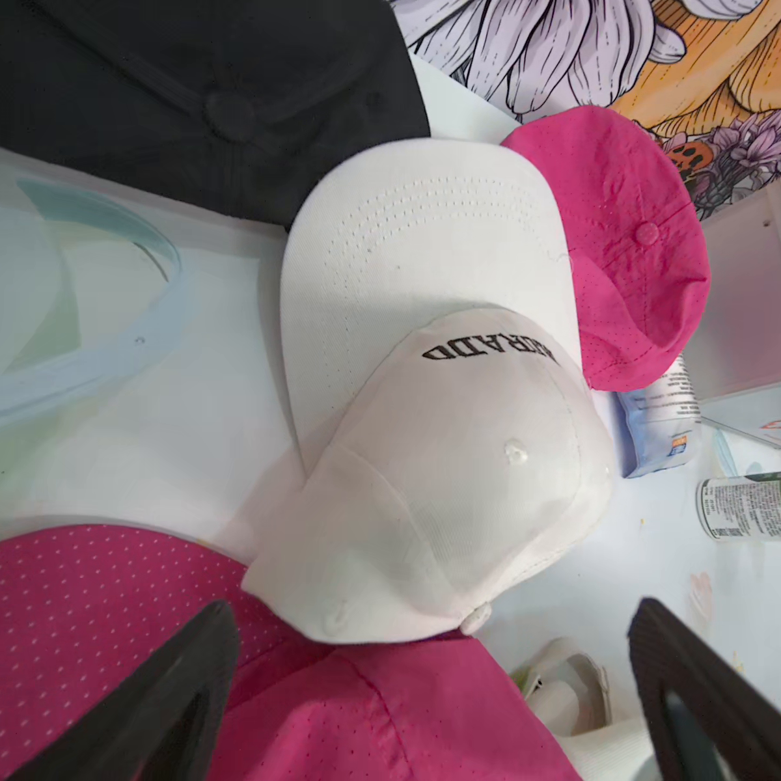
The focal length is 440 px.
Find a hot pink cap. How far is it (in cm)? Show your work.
Pixel: (623, 199)
Edges: (574, 109), (666, 369)
Apparent size = √((666 − 574)² + (369 − 109)²) = 276 px
Physical size ≈ 19.1 cm
Depth = focal length × physical size ÷ apparent size = 440 × 19.1 ÷ 276 = 30.4 cm
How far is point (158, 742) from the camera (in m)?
0.064
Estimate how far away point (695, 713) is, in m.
0.077
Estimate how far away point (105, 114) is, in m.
0.137
